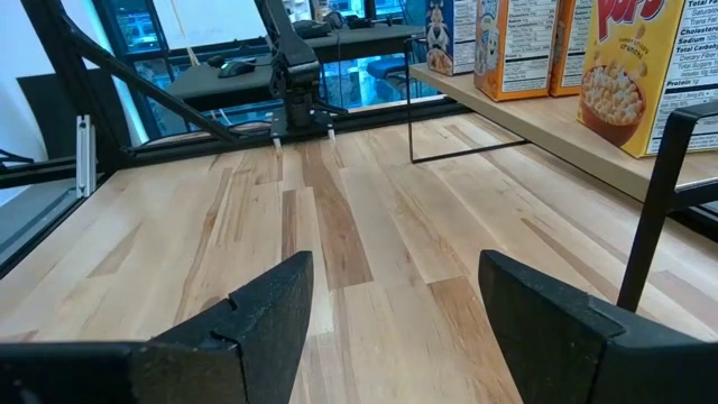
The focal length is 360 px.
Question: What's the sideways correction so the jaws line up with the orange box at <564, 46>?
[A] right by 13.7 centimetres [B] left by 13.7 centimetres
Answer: [A] right by 13.7 centimetres

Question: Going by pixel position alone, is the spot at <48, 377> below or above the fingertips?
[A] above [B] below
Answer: [B] below

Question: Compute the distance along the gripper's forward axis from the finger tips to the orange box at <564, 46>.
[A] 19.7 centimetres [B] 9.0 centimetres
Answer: [A] 19.7 centimetres

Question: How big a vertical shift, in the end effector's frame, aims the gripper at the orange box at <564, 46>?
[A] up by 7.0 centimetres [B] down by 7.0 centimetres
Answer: [A] up by 7.0 centimetres

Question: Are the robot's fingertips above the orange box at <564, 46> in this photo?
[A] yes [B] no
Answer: [B] no

